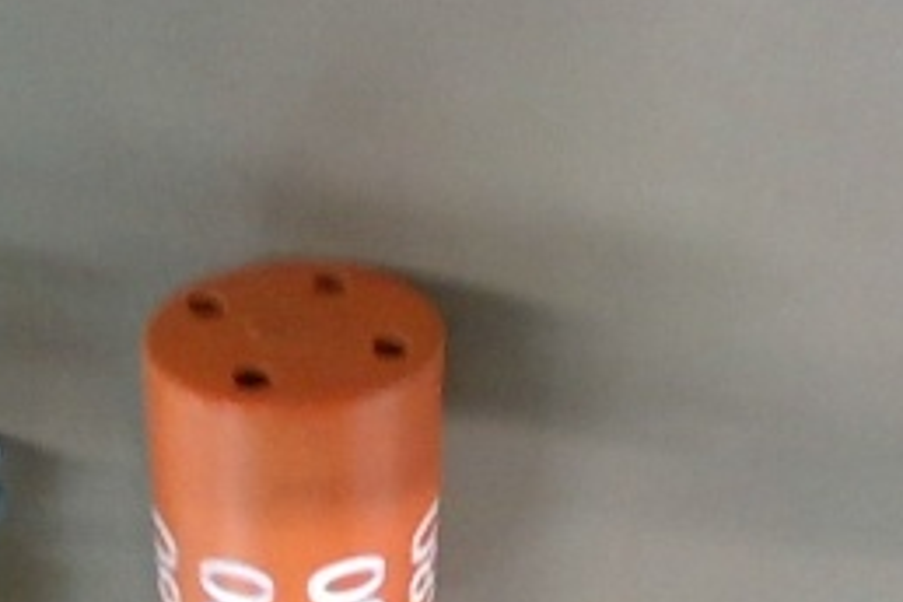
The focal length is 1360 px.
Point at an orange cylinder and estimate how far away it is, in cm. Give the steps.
Pixel: (288, 369)
Edges: (155, 533), (435, 533)
Size in the image = 435 - 155 = 280 px
True size ≈ 4.3 cm
Distance = focal length * true size / size in the image = 1360 * 4.3 / 280 = 20.9 cm
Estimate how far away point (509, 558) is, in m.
0.254
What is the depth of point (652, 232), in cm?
22.3
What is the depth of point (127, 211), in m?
0.224
